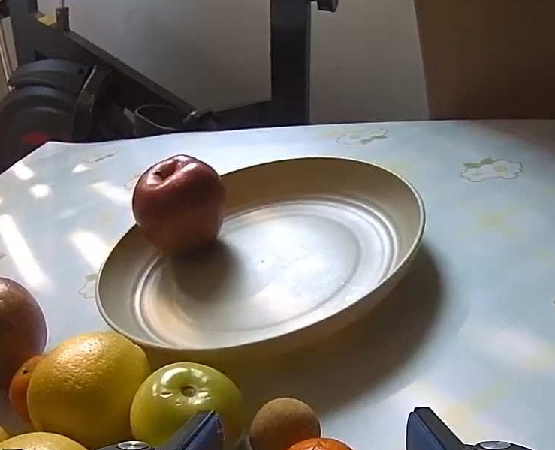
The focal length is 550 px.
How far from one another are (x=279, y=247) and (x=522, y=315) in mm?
158

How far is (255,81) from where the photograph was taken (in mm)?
1264

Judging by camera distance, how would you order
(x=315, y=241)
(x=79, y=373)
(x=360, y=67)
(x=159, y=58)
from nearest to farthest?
(x=79, y=373) → (x=315, y=241) → (x=360, y=67) → (x=159, y=58)

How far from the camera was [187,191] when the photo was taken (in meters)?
0.342

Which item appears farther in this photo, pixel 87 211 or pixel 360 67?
pixel 360 67

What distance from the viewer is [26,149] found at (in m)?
1.211

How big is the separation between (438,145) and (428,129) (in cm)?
4.0

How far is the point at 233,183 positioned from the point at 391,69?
2.738 ft

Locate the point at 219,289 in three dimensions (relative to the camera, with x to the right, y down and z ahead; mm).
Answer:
(-35, 38, 332)

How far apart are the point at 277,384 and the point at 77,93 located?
38.44 inches

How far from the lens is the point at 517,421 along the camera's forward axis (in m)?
0.203

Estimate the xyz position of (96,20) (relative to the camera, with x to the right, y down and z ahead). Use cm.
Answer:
(-46.3, -52.9, 131.7)

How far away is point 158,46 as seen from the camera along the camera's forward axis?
1.299 meters

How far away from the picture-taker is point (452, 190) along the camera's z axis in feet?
1.239

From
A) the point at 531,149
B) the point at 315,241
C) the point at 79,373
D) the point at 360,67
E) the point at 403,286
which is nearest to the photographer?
the point at 79,373

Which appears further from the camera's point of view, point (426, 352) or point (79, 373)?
point (426, 352)

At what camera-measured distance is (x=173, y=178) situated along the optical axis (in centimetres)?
34.7

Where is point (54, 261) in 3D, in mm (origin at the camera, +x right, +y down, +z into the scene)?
(-182, 26, 433)

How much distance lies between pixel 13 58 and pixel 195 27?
552 mm

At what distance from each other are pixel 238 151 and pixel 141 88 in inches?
22.99

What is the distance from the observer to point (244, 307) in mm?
310

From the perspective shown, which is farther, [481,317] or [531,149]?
[531,149]

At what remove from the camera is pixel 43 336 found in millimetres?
310
